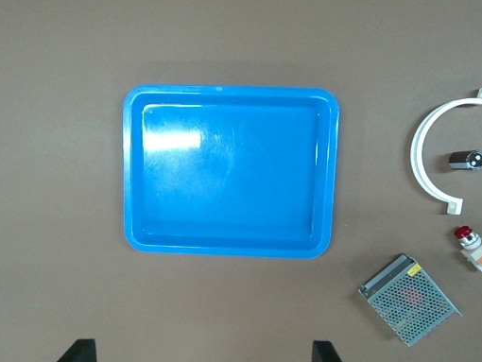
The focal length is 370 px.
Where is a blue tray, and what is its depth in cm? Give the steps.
Position in the image: (229, 165)
Opposite edges: (124, 167), (333, 174)
Apparent span = sqrt((333 - 124)^2 + (174 - 167)^2) = 209 px
Physical span: about 33.5 cm
Depth = focal length * physical span / apparent span = 370 * 33.5 / 209 = 59.3 cm
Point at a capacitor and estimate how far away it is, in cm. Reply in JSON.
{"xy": [466, 159], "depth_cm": 54.7}
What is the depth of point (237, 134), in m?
0.597
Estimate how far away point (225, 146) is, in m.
0.601
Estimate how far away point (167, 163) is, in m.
0.608
